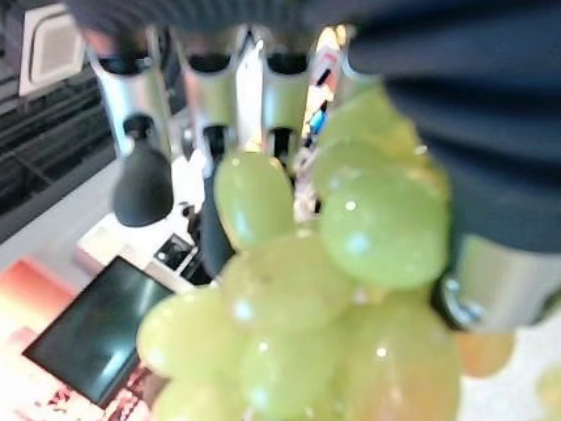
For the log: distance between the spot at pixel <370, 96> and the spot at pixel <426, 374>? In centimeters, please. 7.3 centimeters
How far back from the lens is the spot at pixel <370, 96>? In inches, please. 4.6 inches
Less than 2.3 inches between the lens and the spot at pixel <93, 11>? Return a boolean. false
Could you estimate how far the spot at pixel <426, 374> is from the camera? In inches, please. 3.3 inches
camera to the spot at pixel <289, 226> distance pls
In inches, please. 4.3 inches
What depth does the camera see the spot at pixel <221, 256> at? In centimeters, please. 13.4 centimeters
